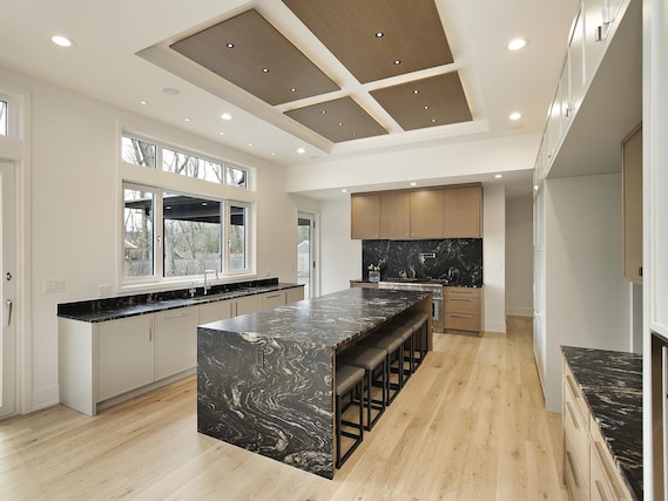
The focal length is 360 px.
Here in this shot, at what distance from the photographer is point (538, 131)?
4.66 metres

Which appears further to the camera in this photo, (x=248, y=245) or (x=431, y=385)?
(x=248, y=245)

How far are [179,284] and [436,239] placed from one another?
444cm

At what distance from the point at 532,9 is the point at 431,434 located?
117 inches

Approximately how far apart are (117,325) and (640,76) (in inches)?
150

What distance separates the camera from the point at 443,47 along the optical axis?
2.81m

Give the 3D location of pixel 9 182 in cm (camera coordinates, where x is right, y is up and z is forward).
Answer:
(-275, 58, 294)

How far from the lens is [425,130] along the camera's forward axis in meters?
4.94

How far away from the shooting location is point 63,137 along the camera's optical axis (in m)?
3.29

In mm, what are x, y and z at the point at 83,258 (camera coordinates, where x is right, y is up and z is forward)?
(-2466, -82, 3443)

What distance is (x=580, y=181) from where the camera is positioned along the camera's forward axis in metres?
3.06

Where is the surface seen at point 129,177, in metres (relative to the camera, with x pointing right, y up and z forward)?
(-2.27, 0.81, 3.90)

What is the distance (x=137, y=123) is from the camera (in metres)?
3.93

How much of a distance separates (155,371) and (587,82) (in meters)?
3.96

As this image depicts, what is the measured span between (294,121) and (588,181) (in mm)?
3209

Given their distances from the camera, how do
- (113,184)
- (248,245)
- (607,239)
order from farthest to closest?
(248,245) > (113,184) > (607,239)

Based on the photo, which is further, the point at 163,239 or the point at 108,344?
the point at 163,239

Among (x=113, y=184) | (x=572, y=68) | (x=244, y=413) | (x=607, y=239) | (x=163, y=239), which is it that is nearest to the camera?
(x=572, y=68)

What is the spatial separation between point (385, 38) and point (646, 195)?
2.32m

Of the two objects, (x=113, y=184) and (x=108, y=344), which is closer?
(x=108, y=344)

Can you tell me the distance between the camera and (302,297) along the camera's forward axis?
6.13 metres

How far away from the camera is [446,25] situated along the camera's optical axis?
2.65 metres

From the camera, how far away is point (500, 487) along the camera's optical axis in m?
2.18
